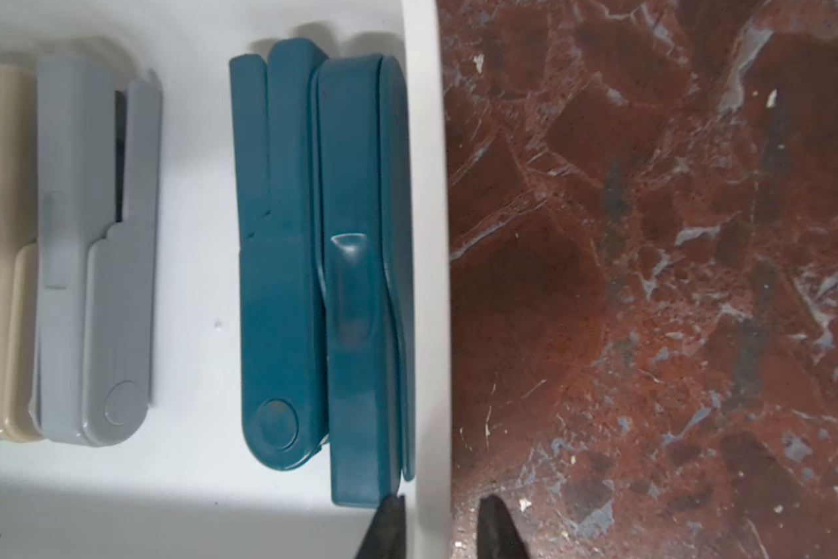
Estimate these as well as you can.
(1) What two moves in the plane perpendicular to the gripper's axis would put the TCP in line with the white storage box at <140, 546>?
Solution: Go 0.131 meters to the left and 0.105 meters down.
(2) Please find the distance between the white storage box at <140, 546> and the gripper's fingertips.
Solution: My estimate: 0.178 meters.
